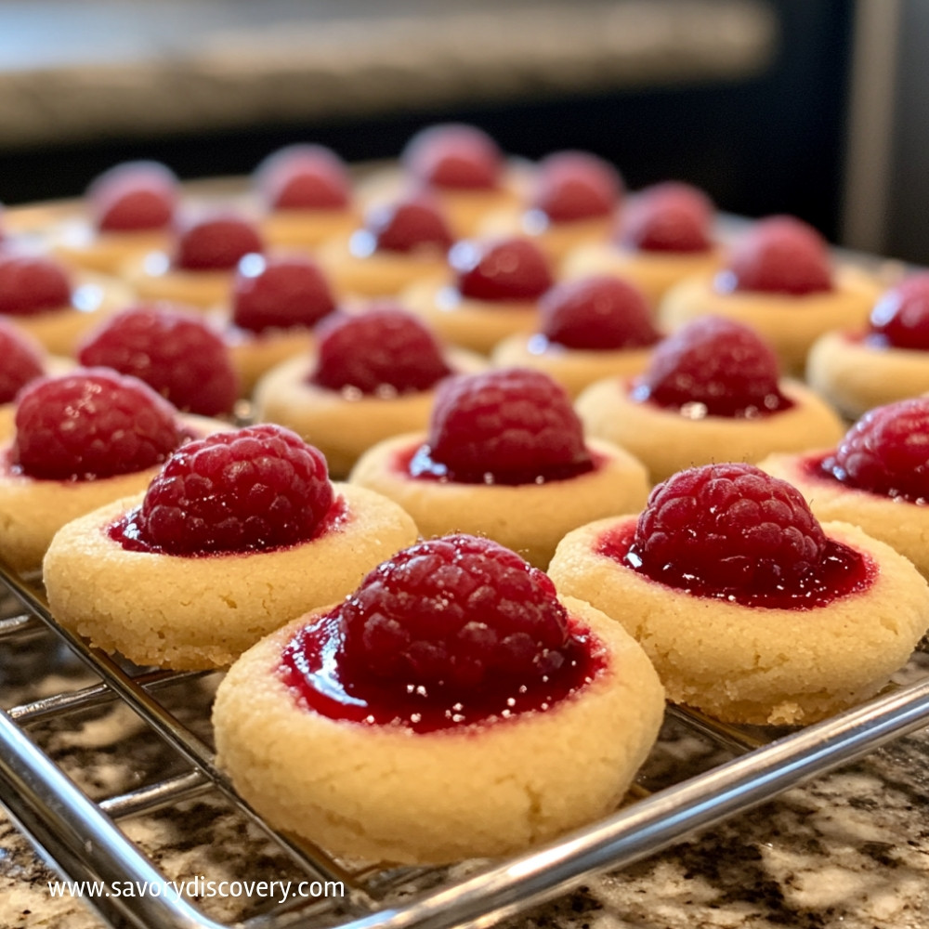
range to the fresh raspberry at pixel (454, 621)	20.2 centimetres.
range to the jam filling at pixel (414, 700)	20.3 centimetres.
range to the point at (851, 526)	24.2 centimetres.
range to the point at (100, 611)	23.1 centimetres.
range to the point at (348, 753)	19.8 centimetres.
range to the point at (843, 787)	21.8 centimetres.
